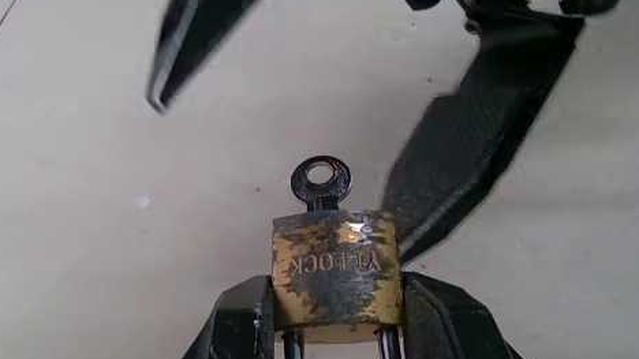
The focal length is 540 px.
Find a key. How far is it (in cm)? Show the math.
Position in the image: (320, 184)
Endpoints: (291, 184), (350, 184)
Span in the image = 350 - 291 = 59 px
Real span ≈ 1.2 cm
Depth = focal length * real span / span in the image = 540 * 1.2 / 59 = 11.0 cm
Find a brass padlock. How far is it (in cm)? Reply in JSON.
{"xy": [336, 273], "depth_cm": 9.2}
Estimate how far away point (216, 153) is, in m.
0.198
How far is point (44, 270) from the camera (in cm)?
17.3
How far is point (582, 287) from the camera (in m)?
0.156
